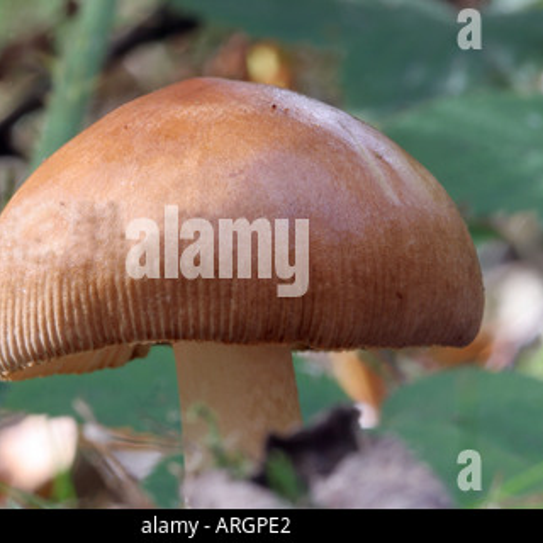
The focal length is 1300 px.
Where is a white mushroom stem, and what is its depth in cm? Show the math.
Position in the image: (235, 396)
Endpoints: (180, 406), (296, 384)
Apparent span = sqrt((296 - 180)^2 + (406 - 384)^2) = 118 px
True span: about 1.5 cm
Distance from the camera = focal length * true span / apparent span = 1300 * 1.5 / 118 = 16.5 cm
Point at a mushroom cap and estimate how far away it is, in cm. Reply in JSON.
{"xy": [212, 180], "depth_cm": 14.7}
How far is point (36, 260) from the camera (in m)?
0.151
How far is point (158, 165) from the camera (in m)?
0.149
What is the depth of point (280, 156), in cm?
15.0
